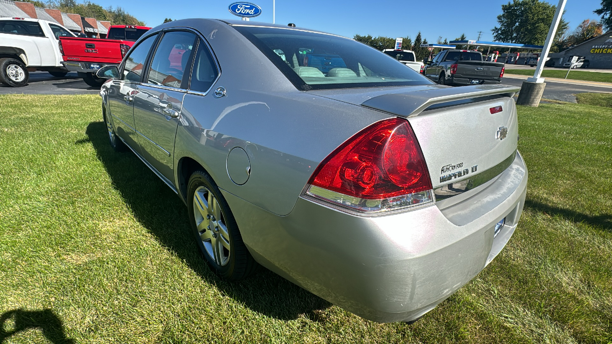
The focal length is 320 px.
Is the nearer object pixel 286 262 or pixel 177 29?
pixel 286 262

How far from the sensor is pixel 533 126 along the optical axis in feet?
21.9

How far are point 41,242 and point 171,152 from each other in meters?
1.17

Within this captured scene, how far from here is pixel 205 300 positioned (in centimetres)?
184

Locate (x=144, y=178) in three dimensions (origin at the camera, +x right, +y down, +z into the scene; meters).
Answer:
(-1.77, 0.07, 3.46)

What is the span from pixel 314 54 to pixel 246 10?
36.5 ft

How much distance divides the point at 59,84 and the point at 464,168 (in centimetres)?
1428

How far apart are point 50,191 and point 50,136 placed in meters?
2.33

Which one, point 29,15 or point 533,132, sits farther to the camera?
point 29,15

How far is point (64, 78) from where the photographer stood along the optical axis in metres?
13.0

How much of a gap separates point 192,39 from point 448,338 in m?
2.45

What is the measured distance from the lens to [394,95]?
1287 millimetres

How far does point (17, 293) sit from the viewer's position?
6.01ft

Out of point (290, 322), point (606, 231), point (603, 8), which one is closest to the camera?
point (290, 322)

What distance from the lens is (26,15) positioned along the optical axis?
42719 mm

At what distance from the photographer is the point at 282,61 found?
68.2 inches

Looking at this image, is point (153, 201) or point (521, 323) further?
point (153, 201)

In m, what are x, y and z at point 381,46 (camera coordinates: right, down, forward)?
(15.02, -25.05, 63.16)

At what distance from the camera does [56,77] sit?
13141 mm

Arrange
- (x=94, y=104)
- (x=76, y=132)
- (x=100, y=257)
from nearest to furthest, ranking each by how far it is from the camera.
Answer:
(x=100, y=257) → (x=76, y=132) → (x=94, y=104)

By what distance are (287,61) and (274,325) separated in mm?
1452

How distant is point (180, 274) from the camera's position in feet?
6.70

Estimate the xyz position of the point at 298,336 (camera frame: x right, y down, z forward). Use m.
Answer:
(-0.04, 0.86, 1.67)
